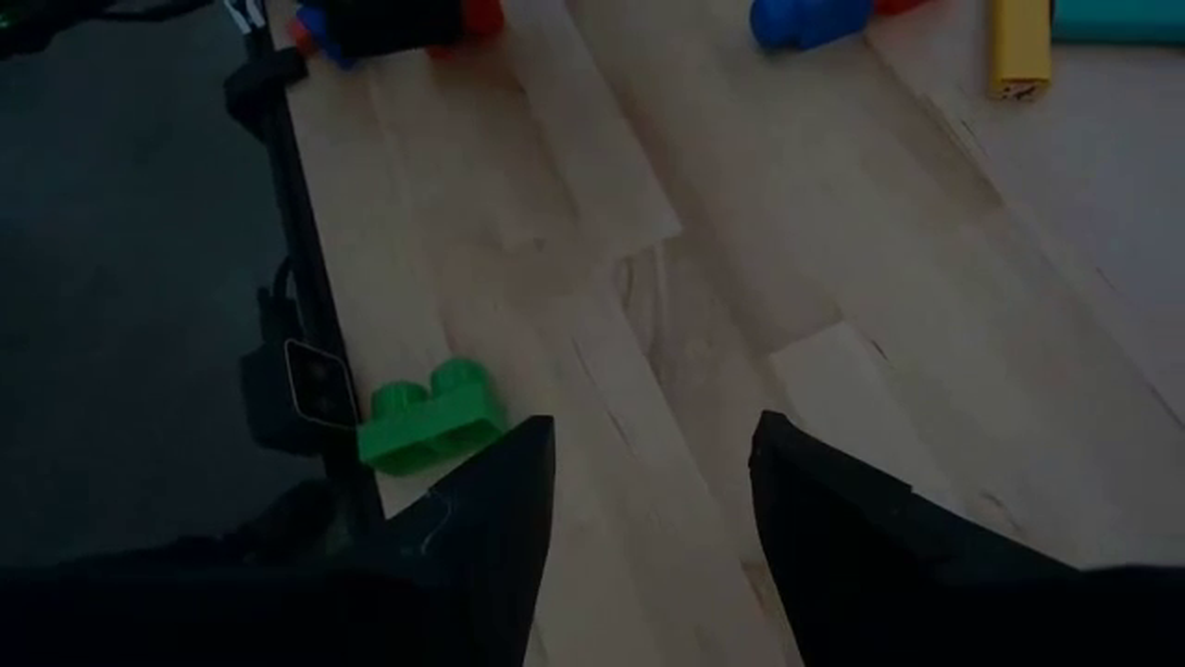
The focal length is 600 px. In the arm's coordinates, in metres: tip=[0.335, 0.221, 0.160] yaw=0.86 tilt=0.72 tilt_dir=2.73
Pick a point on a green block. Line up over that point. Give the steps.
Green block: pixel (424, 417)
Spot straight below the gripper: (718, 496)
Offset right in the picture ≈ -0.127 m
Offset up in the picture ≈ 0.034 m
Picture right, in the arm's axes = (cos(yaw), sin(yaw)) = (cos(0.86), sin(0.86)) = (0.652, 0.758)
Picture up, in the arm's axes = (-sin(yaw), cos(yaw)) = (-0.758, 0.652)
Move = offset right × picture right + offset up × picture up = -0.127 × (0.652, 0.758) + 0.034 × (-0.758, 0.652) = (-0.109, -0.074) m
Target = tip + move = (0.335, 0.221) + (-0.109, -0.074) = (0.226, 0.147) m
Distance to move = √((-0.109)² + (-0.074)²) = 0.132 m
Lined up before the move (within 0.02 m)? 0.132 ≥ 0.02, so no
